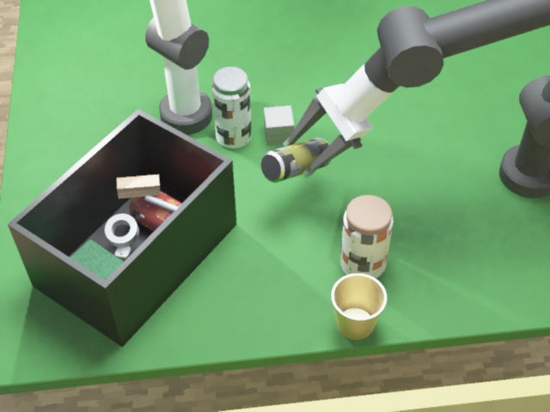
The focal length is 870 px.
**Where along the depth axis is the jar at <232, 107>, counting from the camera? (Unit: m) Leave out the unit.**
1.55

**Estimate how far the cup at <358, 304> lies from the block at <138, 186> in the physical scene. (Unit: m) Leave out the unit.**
0.41

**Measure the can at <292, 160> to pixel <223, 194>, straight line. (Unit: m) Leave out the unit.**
0.13

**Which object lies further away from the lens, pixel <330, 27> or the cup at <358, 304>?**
pixel <330, 27>

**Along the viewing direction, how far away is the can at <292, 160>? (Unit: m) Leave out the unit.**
1.43

